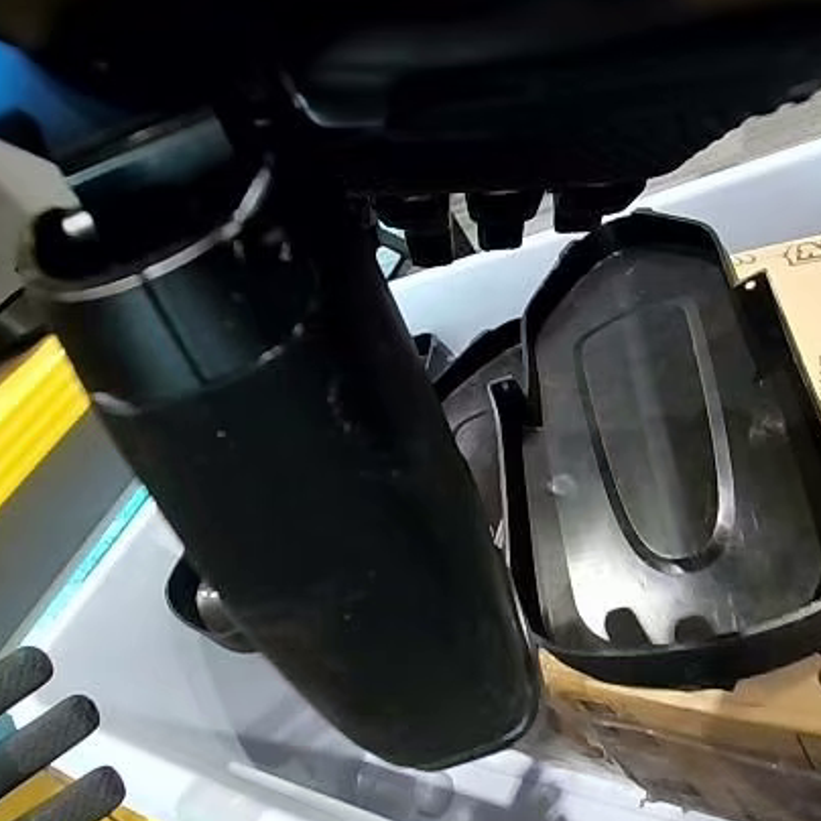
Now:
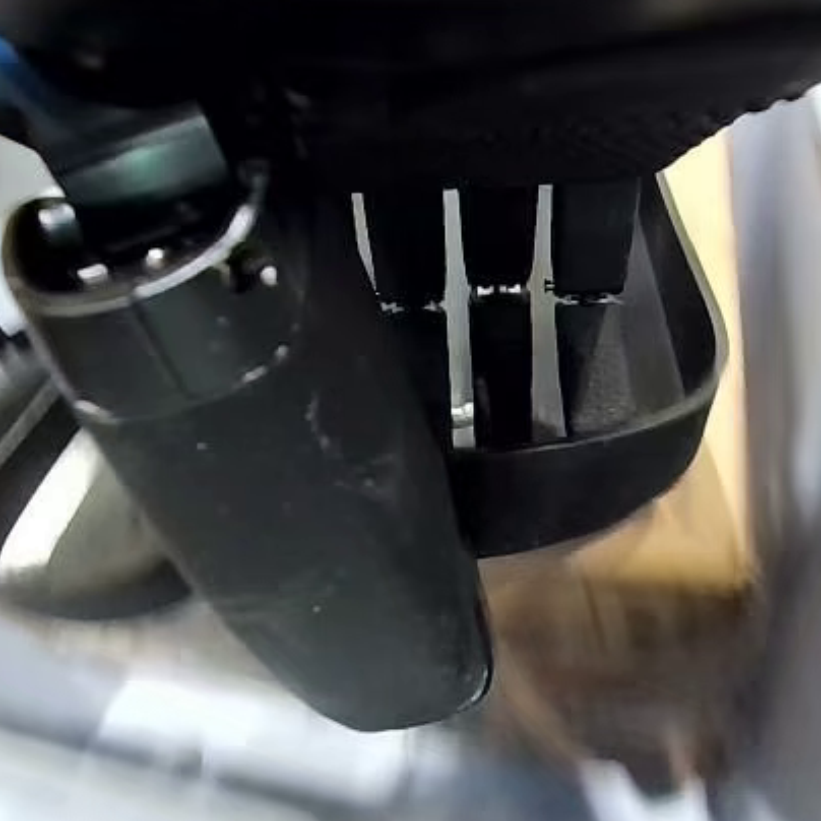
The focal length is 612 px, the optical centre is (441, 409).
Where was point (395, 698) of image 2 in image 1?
on the gripper
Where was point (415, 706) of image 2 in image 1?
on the gripper
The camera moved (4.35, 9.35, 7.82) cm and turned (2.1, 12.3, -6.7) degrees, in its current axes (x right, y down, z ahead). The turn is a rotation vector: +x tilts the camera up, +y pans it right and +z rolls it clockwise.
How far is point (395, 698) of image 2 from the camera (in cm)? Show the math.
Same point in image 1: it moves with the camera, so can't triangulate
Estimated depth ≈ 9.1 cm
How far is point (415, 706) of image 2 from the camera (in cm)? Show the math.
Same point in image 1: it moves with the camera, so can't triangulate
Estimated depth ≈ 9.3 cm
